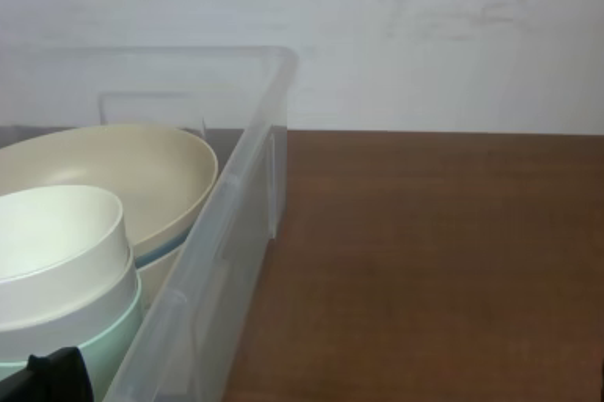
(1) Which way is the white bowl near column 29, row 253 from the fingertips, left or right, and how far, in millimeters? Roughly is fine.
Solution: Left: 161 mm.
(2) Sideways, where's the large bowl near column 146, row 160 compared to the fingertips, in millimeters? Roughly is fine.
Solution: Left: 159 mm.
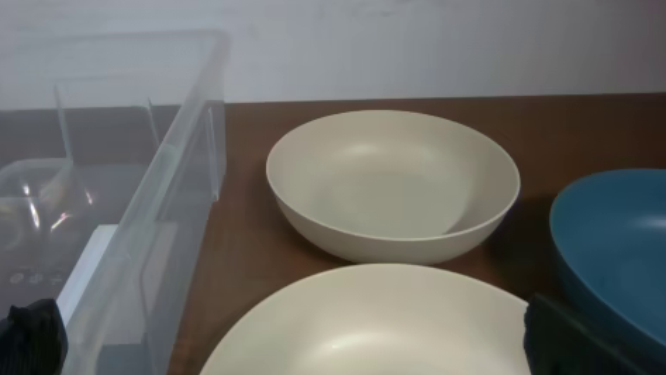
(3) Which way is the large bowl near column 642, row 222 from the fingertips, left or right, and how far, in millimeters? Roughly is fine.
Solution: Right: 277 mm.
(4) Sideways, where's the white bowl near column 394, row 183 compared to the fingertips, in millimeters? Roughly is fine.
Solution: Right: 104 mm.
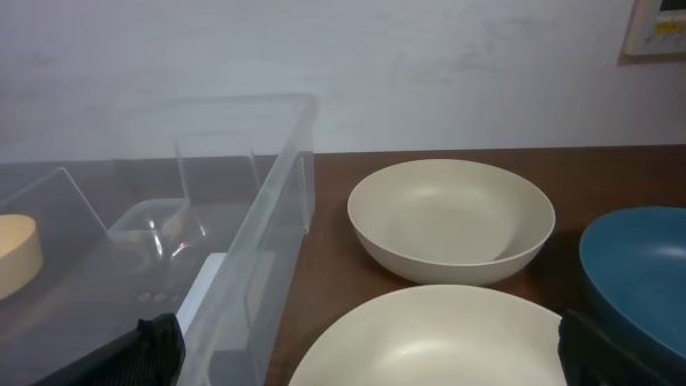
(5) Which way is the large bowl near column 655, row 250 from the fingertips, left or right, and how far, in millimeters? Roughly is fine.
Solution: Right: 277 mm.
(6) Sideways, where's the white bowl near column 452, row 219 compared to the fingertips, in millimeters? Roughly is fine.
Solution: Right: 104 mm.
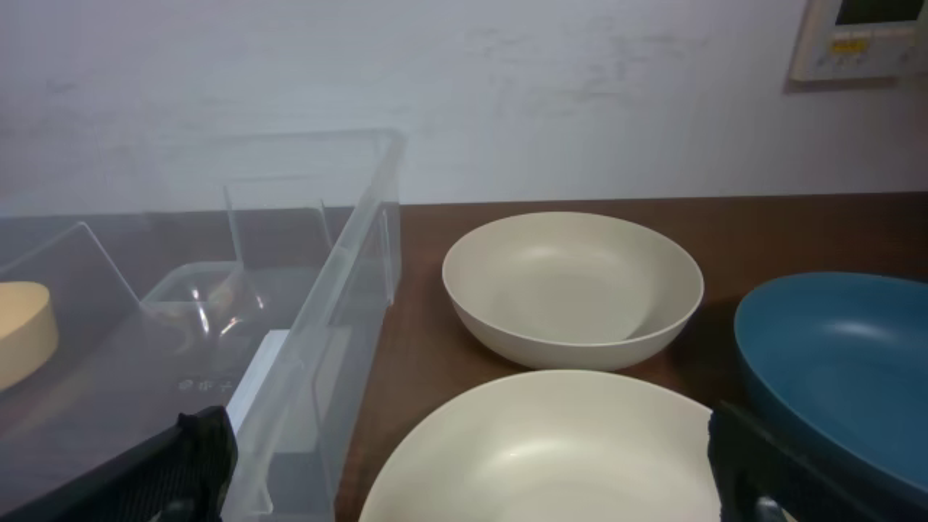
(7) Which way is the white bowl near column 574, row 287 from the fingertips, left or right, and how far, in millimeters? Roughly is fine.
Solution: Right: 104 mm.
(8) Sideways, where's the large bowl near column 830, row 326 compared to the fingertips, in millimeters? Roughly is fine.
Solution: Right: 277 mm.
